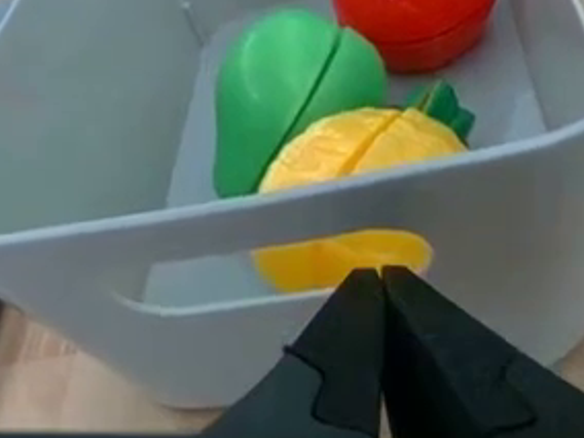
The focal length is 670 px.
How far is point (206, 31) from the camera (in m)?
0.27
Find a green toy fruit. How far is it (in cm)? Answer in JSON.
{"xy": [301, 73], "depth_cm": 17.1}
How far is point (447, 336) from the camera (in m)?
0.08
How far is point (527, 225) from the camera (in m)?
0.10
